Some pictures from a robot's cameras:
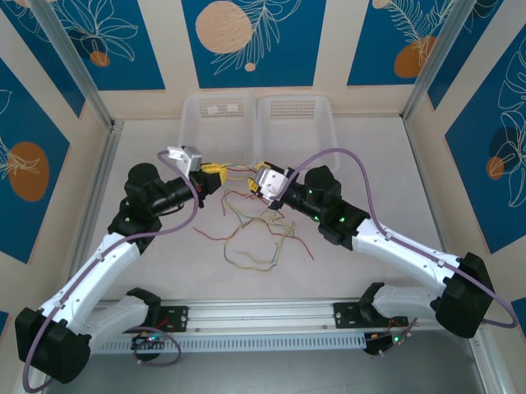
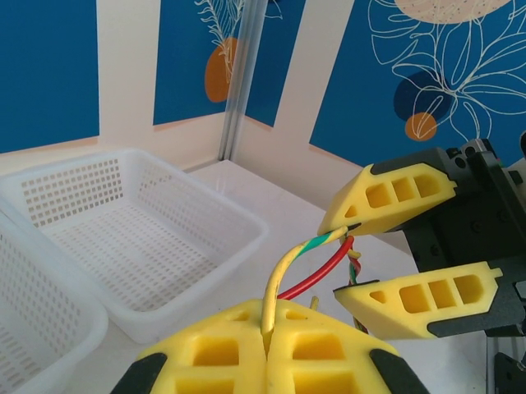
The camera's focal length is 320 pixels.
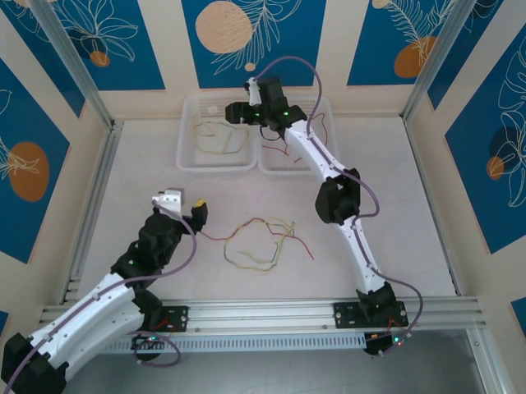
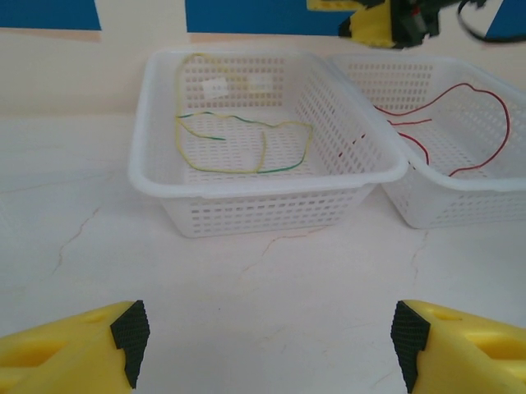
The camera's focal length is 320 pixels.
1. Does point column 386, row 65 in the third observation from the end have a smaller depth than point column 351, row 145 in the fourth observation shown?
Nope.
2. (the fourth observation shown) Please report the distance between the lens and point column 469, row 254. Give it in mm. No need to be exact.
368
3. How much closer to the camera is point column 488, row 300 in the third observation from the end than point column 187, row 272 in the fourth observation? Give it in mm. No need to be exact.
192
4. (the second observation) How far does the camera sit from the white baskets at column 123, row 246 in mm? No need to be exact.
534
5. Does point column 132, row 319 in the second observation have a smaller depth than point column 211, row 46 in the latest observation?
Yep.
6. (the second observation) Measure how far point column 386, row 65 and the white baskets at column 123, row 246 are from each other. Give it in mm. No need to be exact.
623
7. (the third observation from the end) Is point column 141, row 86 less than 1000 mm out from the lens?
Yep.
